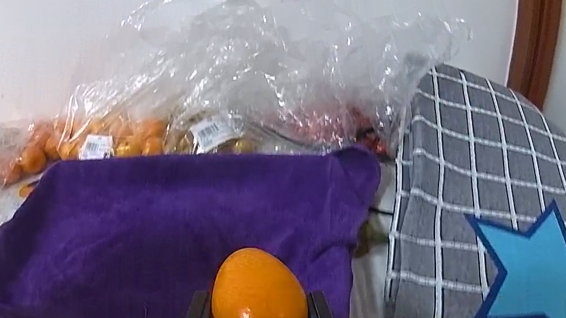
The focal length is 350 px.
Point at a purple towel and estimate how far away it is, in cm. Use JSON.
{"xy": [105, 255], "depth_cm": 30.4}
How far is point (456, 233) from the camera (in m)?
0.27
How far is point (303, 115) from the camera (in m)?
0.37
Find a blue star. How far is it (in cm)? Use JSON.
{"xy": [543, 283], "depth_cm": 21.0}
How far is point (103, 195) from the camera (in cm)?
36.8
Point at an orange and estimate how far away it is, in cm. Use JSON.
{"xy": [260, 313], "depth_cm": 10.3}
